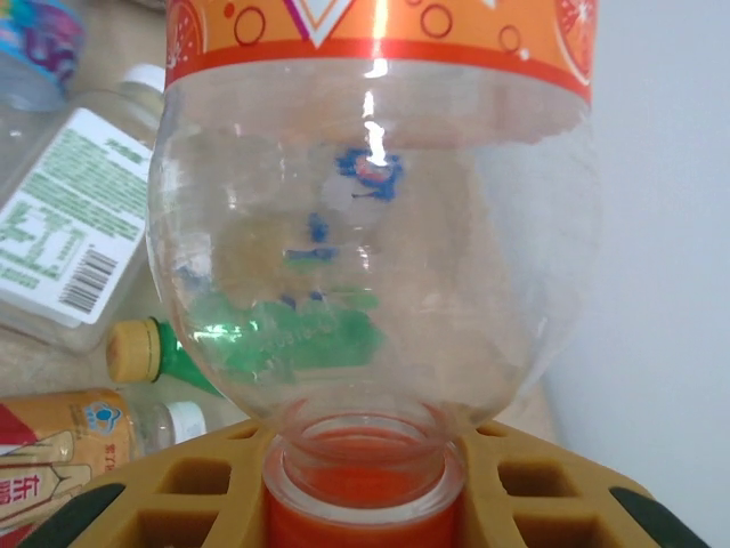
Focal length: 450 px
Question: For this image, determine the depth of the bottle at (371, 262). Give it in cm.
Answer: 5.2 centimeters

Question: Is the surface at (62, 232) less than 30 centimeters from the camera?
Answer: yes

Question: Is the surface at (106, 169) or is the surface at (676, 320) the farther one from the camera?
Answer: the surface at (676, 320)

